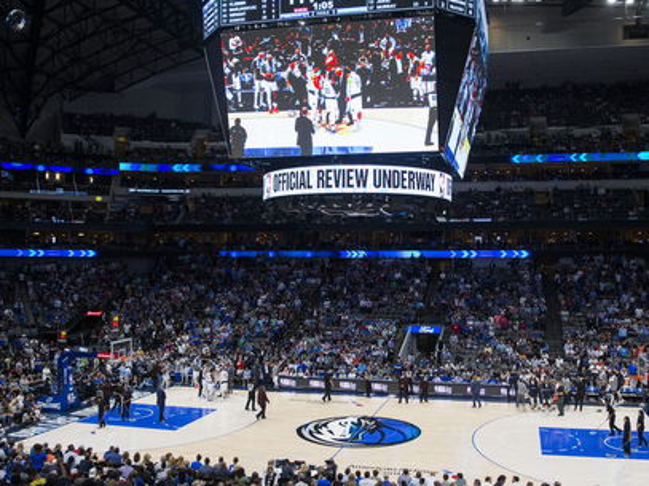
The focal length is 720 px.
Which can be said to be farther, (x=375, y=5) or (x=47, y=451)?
(x=375, y=5)

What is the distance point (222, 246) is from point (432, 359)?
2083 centimetres

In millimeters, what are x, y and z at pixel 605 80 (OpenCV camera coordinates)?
(22006, -12771, 55178)

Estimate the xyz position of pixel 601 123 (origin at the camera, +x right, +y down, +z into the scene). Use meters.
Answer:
(19.82, -8.56, 50.28)

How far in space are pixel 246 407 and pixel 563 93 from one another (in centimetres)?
3761

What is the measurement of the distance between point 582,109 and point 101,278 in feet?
118

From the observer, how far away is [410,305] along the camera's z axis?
41987mm

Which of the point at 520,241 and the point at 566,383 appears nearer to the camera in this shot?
the point at 566,383

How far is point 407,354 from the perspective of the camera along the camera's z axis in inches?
1513

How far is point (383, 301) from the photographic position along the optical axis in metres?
43.1

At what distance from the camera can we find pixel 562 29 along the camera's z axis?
47534mm

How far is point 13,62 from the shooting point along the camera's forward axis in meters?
50.4

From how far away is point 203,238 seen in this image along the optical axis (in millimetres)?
54574

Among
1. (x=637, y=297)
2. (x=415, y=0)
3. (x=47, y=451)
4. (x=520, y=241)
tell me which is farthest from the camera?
(x=520, y=241)

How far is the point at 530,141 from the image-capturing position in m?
50.7

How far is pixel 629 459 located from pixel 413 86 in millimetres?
12903

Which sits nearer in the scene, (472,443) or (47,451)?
(47,451)

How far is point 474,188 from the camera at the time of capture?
50344 mm

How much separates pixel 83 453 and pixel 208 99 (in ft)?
159

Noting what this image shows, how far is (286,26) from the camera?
22.5 meters

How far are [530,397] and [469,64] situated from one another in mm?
13996

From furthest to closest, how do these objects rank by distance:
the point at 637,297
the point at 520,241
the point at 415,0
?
the point at 520,241 → the point at 637,297 → the point at 415,0

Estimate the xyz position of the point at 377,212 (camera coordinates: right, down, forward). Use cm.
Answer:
(196, -112, 2663)
